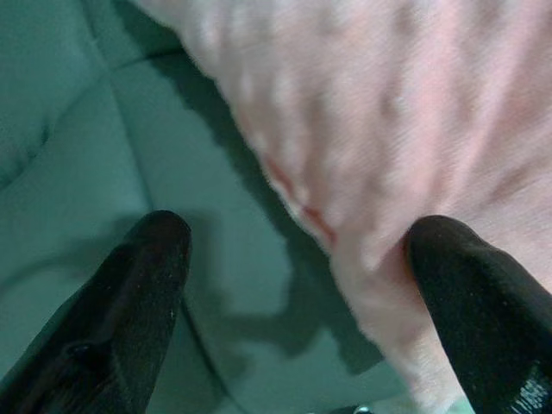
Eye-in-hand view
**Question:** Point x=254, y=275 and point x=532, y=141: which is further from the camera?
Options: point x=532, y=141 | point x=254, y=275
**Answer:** point x=254, y=275

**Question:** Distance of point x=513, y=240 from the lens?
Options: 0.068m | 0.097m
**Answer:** 0.097m

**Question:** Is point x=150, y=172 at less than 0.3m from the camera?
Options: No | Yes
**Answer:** Yes

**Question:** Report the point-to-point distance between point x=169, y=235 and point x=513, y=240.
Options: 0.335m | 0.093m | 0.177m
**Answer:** 0.093m

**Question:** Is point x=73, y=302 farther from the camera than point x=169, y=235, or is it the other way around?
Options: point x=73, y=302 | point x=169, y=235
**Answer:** point x=169, y=235

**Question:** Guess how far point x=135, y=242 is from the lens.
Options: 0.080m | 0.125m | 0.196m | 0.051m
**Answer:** 0.080m

